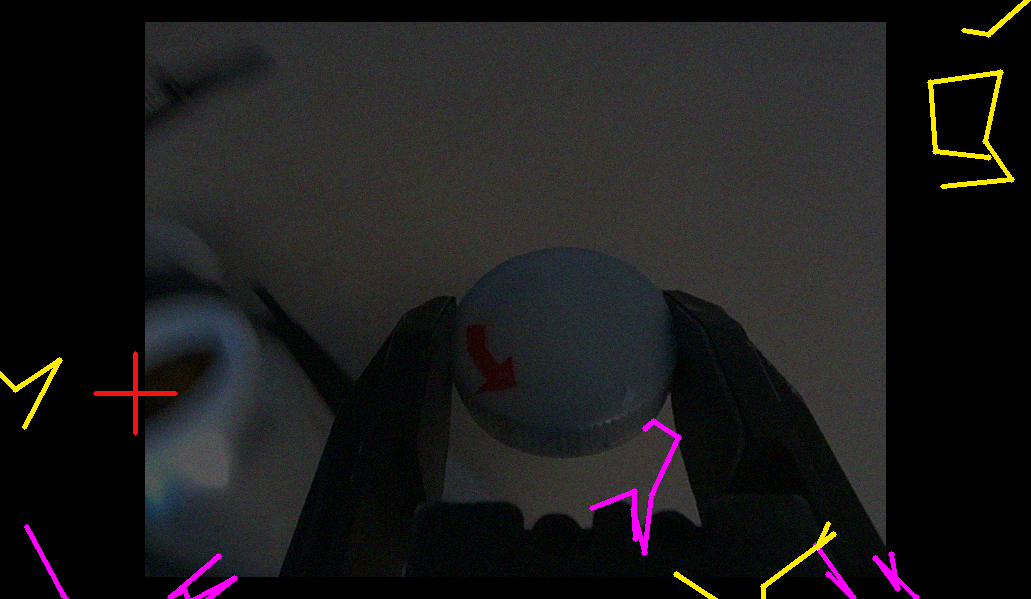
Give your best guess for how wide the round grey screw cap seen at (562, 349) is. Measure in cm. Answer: 5.0
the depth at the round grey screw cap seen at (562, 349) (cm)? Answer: 11.4
